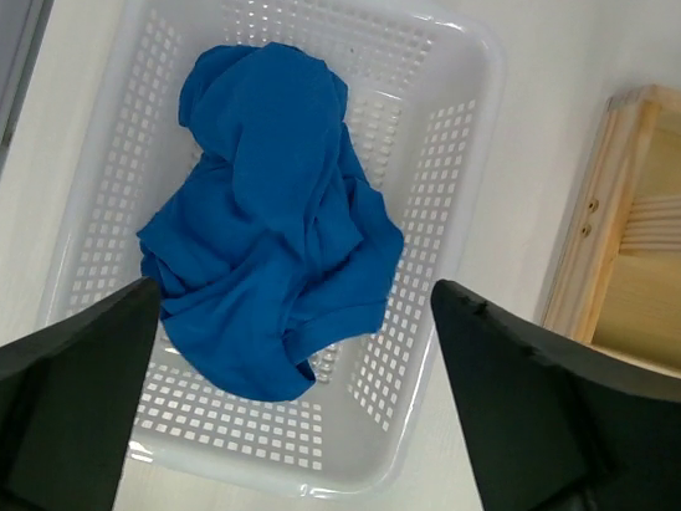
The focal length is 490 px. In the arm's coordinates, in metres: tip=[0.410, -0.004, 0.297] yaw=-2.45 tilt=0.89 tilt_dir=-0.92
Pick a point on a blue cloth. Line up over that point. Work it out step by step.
Blue cloth: pixel (272, 251)
Going straight down, the gripper lands at: (286, 258)
Error right in the picture ≈ -0.010 m
Error up in the picture ≈ 0.005 m
Picture right, in the arm's axes = (cos(yaw), sin(yaw)) = (cos(-2.45), sin(-2.45)) = (-0.770, -0.638)
Picture up, in the arm's axes = (-sin(yaw), cos(yaw)) = (0.638, -0.770)
Move = error right × picture right + error up × picture up = -0.010 × (-0.770, -0.638) + 0.005 × (0.638, -0.770) = (0.011, 0.003) m
Target = tip + move = (0.410, -0.004) + (0.011, 0.003) = (0.421, -0.001) m
Distance to move = √(0.011² + 0.003²) = 0.011 m
Lined up before the move (within 0.02 m)? 0.011 < 0.02, so yes
